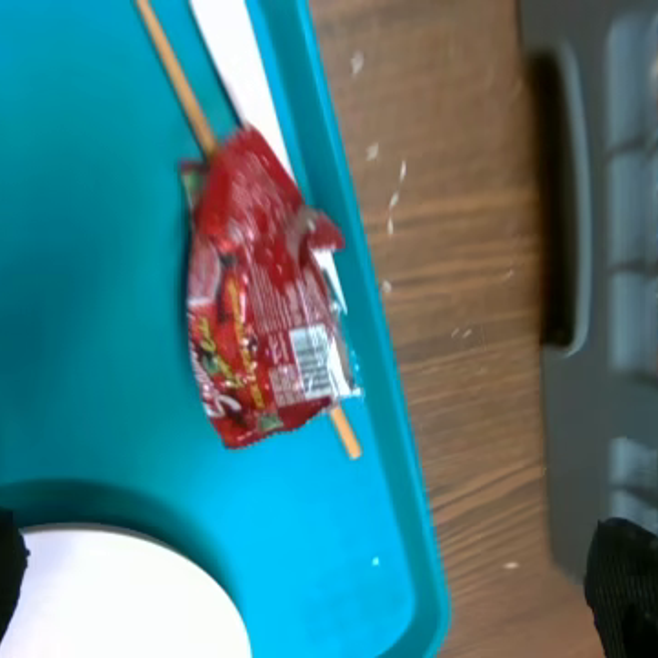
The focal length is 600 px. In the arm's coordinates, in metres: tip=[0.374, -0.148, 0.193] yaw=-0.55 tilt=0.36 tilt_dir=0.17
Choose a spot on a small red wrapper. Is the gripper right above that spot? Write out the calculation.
Small red wrapper: pixel (262, 322)
Where the gripper would land: (197, 325)
Offset right in the image ≈ 0.026 m
Offset up in the image ≈ 0.001 m
Image right, in the arm's axes = (cos(yaw), sin(yaw)) = (cos(-0.55), sin(-0.55)) = (0.853, -0.523)
Image up, in the arm's axes = (-sin(yaw), cos(yaw)) = (0.523, 0.853)
Move = offset right × image right + offset up × image up = 0.026 × (0.853, -0.523) + 0.001 × (0.523, 0.853) = (0.023, -0.013) m
Goal = tip + move = (0.374, -0.148) + (0.023, -0.013) = (0.397, -0.161) m
Length of the move = √(0.023² + (-0.013)²) = 0.026 m
Lined up (within 0.02 m)? 0.026 ≥ 0.02, so no
